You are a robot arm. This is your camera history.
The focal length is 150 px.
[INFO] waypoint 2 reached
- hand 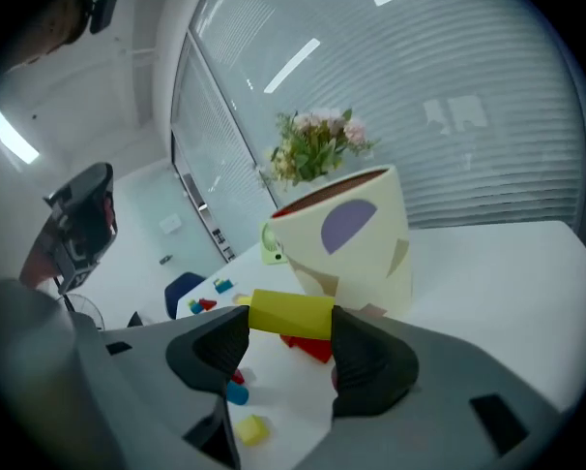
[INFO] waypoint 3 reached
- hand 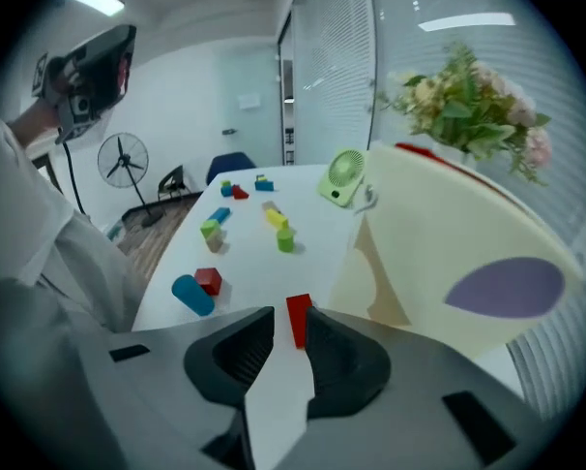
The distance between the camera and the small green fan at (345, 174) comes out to 37.1 centimeters.
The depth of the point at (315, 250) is 26.1 centimeters.
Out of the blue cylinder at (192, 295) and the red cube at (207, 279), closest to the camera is the blue cylinder.
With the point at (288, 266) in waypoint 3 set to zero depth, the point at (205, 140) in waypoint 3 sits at 156.9 centimeters.
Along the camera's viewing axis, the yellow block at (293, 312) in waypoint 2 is 9.3 centimeters out.
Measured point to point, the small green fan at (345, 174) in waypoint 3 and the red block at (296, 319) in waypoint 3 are 36.5 centimeters apart.
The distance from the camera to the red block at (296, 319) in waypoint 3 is 16.0 centimeters.
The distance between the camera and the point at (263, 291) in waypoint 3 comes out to 20.0 centimeters.
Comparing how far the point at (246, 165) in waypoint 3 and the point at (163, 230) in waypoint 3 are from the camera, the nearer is the point at (246, 165) in waypoint 3.
